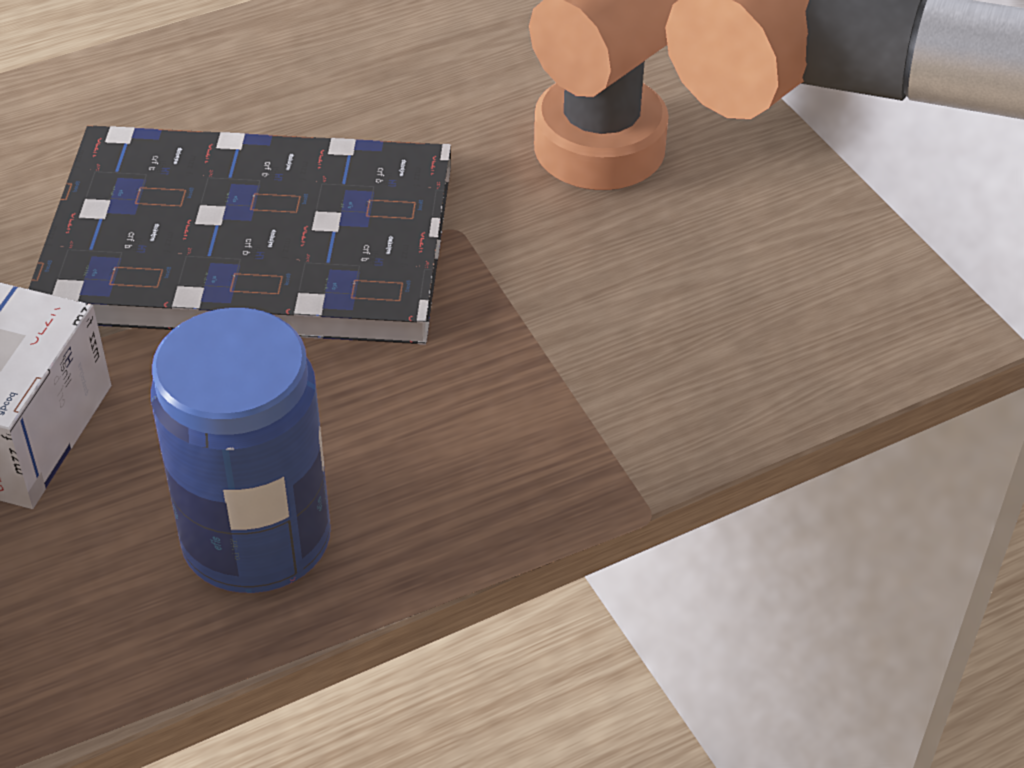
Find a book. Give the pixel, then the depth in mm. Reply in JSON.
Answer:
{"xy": [250, 231], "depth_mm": 1096}

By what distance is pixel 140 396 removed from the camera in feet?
3.376

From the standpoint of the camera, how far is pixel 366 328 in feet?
3.461

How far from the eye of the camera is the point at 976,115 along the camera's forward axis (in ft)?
3.393

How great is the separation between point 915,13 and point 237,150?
1.625 feet

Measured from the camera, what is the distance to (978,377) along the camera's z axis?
1.047 m

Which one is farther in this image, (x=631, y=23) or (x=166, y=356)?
(x=631, y=23)

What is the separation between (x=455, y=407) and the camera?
102.6 cm

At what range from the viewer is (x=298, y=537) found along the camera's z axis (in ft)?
2.994

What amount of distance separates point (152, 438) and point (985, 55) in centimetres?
49.7

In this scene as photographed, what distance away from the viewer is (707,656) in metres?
1.692

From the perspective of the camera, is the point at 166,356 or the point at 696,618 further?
the point at 696,618

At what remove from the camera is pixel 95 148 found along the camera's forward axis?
3.766ft

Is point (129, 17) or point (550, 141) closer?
point (550, 141)

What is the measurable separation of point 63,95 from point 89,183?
0.121 meters

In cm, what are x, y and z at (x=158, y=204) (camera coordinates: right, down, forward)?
(-22.0, -11.2, 111.2)

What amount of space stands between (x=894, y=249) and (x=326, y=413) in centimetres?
37.3

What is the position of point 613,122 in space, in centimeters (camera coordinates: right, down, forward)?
(6.4, -16.6, 113.3)
